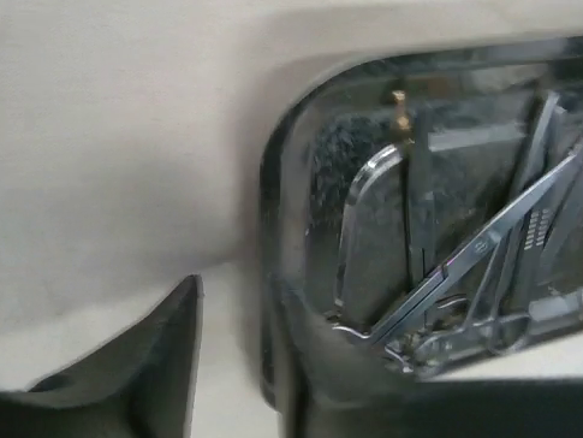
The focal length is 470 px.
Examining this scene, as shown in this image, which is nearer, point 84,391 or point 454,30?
point 84,391

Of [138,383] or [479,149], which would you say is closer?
[138,383]

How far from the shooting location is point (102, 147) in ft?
0.473

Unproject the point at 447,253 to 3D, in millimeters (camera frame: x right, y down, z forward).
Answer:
(67, 14, 205)

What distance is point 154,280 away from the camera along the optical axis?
17.1cm

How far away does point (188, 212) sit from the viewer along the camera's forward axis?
0.164m

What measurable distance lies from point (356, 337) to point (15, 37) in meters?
0.168

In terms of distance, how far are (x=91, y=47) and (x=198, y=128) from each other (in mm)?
40

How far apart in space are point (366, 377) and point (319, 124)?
104 mm

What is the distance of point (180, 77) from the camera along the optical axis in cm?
14.4

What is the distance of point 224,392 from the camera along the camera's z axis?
0.206 m

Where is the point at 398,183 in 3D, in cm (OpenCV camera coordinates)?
(4.0, -1.4, 18.0)

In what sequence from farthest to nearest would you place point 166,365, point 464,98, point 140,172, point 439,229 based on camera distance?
1. point 439,229
2. point 464,98
3. point 140,172
4. point 166,365

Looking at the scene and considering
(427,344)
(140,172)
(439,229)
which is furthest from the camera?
(427,344)

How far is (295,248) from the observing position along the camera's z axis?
0.179 metres

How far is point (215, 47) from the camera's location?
0.143 metres

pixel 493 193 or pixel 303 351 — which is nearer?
pixel 303 351

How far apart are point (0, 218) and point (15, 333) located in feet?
0.148

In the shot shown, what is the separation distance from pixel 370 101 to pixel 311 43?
0.029 m

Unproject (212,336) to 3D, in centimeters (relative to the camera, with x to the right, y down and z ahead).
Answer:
(-3.2, 4.7, 19.0)

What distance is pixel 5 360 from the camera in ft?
0.535

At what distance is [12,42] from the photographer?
0.123 metres

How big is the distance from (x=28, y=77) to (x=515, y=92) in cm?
17.2
